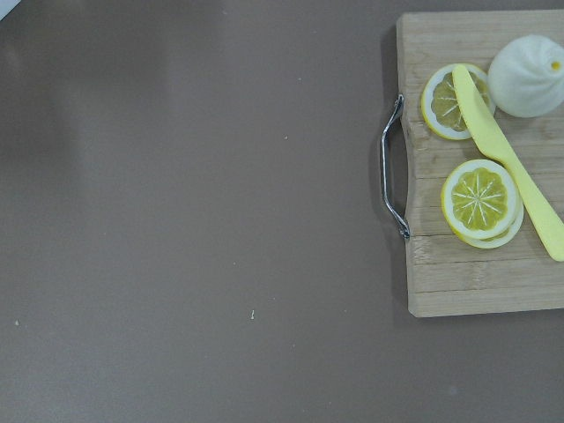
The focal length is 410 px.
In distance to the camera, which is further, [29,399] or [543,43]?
[29,399]

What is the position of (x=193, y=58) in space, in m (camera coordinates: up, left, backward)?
(0.124, 0.071, -0.327)

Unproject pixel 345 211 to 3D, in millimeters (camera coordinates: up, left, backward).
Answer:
(2, -51, -333)

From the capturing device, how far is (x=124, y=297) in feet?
1.074

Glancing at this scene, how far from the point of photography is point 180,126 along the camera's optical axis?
1.073 ft

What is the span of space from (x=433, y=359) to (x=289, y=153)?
0.206 meters

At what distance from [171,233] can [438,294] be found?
217 mm

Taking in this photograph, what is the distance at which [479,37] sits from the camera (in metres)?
0.321

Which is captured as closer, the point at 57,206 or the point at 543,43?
the point at 543,43

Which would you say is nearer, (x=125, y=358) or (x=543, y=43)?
(x=543, y=43)

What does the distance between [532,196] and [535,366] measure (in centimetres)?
14.4

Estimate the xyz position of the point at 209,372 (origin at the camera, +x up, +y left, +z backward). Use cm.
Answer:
(-12.8, 5.9, -33.1)

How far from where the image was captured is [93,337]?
0.327m

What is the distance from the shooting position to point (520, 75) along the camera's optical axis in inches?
11.39

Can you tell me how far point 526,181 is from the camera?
0.315 m

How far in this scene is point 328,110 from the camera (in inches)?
13.05

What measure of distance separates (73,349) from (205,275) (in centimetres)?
12.0

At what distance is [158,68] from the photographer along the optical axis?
1.069ft

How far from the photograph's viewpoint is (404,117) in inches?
12.76

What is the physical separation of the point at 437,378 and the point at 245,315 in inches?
6.58

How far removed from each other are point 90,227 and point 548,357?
39.1 centimetres
